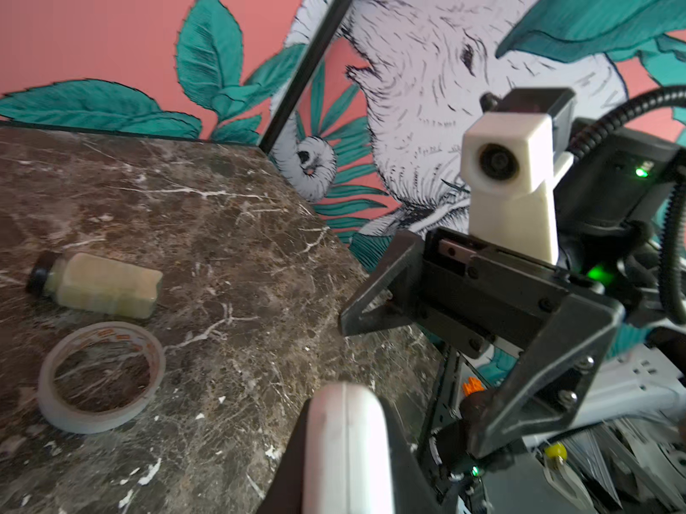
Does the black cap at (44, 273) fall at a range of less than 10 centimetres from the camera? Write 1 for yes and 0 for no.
0
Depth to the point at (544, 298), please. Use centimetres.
approx. 15 centimetres
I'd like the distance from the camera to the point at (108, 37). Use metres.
approx. 0.44 metres
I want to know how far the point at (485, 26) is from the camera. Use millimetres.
approx. 565 millimetres
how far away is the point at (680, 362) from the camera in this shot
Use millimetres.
approx. 344 millimetres
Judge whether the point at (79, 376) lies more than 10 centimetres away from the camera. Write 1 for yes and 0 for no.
1
